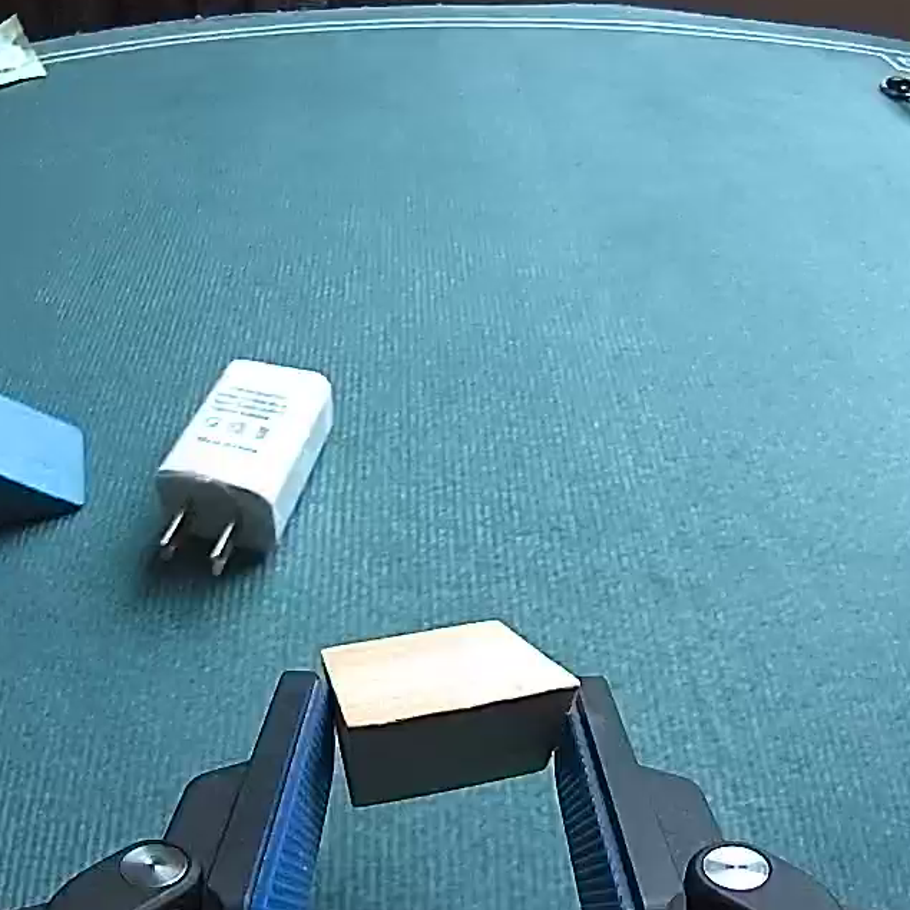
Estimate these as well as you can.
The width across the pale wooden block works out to 1.3 in.
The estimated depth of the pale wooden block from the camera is 4.5 in.
